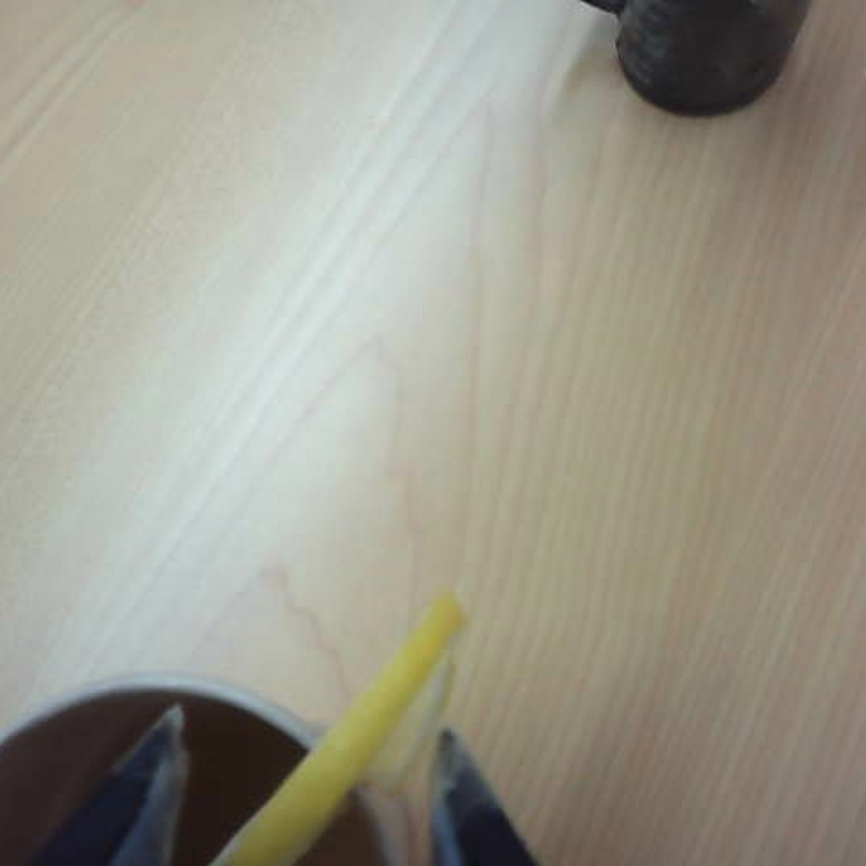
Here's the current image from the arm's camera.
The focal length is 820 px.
**A person stands across from the camera looking straight at it. To that person, is the lemon slice at (289, 821) on the left or right side of the cup at (49, 762)?**
left

**Would pushing the cup at (49, 762) away from the lemon slice at (289, 821) send it rightward in this image?**
no

**If the gripper always grabs whichever remaining object is closest to the camera, would it grab the lemon slice at (289, 821) later than the cup at (49, 762)?**
no

**Suppose a radar at the camera lens pinged once. Would the echo off the lemon slice at (289, 821) arrive after the echo off the cup at (49, 762)?**
no

